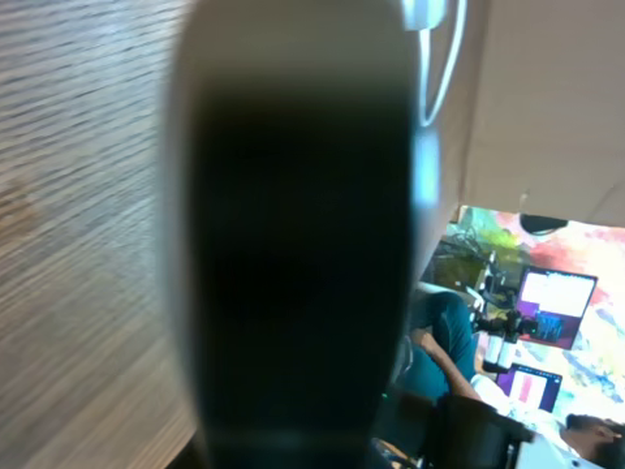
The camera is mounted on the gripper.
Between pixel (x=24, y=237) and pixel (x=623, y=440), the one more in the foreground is pixel (x=24, y=237).
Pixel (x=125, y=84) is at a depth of 0.141 m.
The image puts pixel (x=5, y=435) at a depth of 0.129 m.
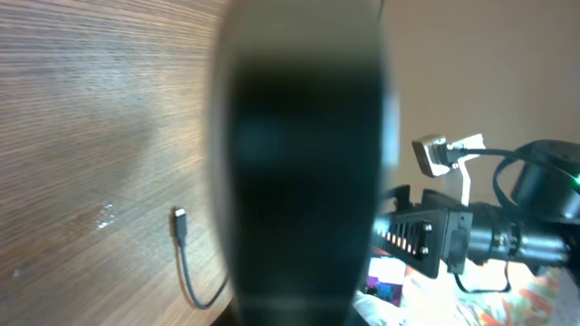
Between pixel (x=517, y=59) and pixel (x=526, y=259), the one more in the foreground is pixel (x=526, y=259).
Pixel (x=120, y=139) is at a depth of 0.215 m.
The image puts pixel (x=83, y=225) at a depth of 0.195 m.
